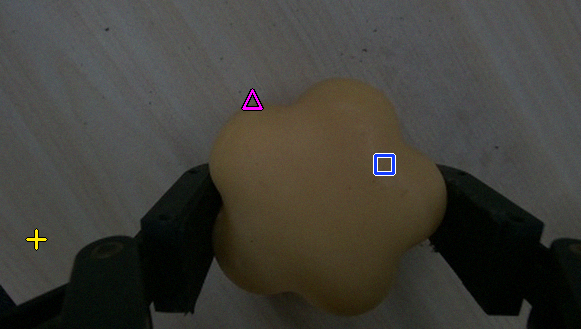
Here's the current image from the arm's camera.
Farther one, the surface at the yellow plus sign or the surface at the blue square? the surface at the yellow plus sign
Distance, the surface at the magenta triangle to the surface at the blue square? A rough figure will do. 6 centimetres
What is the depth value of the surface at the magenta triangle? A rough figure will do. 11 centimetres
